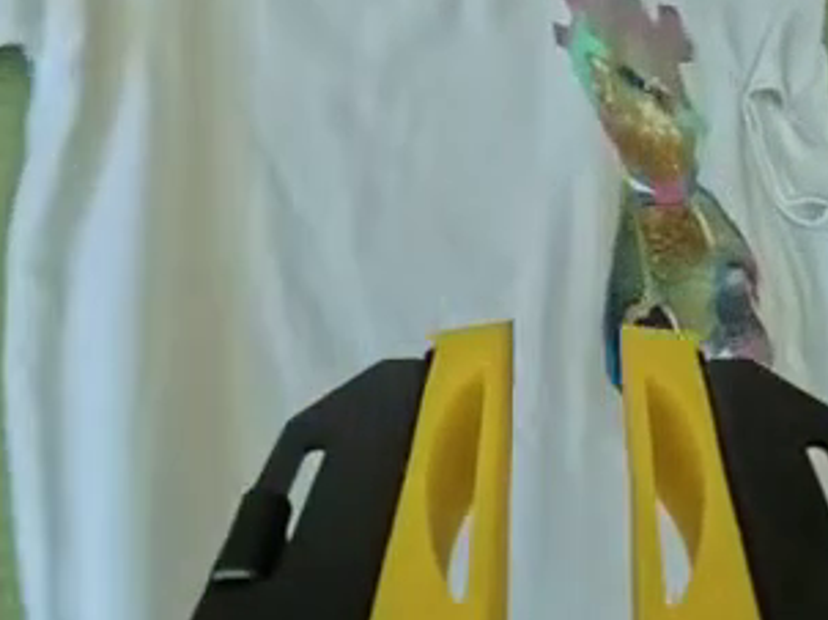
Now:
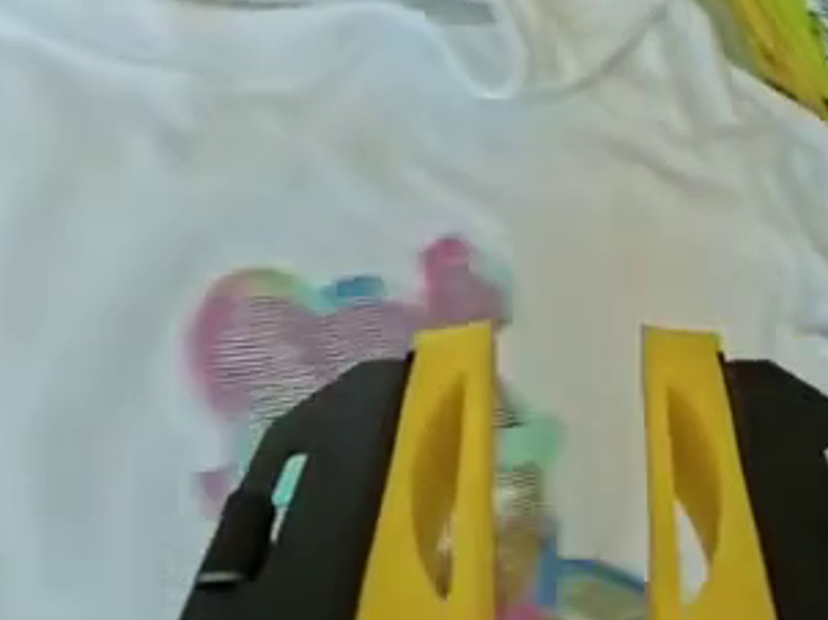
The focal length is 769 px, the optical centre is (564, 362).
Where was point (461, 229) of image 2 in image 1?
[680, 7]
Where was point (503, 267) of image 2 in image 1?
[696, 36]
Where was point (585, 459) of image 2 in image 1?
[727, 150]
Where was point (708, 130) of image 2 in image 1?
[816, 44]
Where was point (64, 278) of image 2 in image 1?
out of view
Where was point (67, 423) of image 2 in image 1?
out of view
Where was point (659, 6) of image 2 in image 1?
out of view
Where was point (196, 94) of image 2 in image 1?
out of view
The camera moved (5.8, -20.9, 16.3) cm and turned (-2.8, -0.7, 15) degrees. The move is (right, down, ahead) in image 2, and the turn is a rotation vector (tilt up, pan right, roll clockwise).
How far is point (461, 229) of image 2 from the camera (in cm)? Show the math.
Match in image 1: (680, 7)
Lens distortion: too large to triangulate
Depth: about 27.9 cm
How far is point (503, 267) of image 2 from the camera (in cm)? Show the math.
Match in image 1: (696, 36)
Lens distortion: too large to triangulate
Depth: about 28.7 cm
